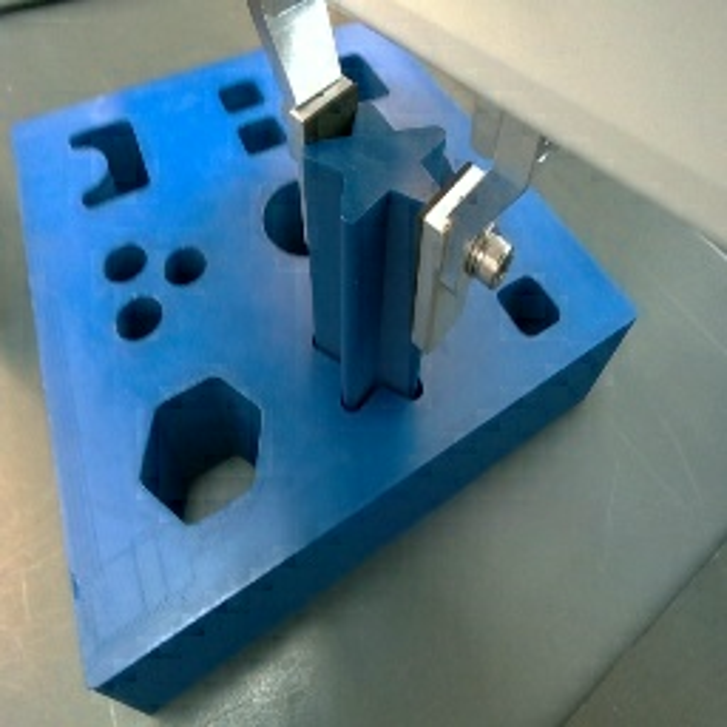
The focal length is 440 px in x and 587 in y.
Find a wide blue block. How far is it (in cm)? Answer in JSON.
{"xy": [174, 333], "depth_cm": 18.0}
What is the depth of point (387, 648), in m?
0.179
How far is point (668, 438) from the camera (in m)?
0.229
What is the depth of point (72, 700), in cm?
16.8
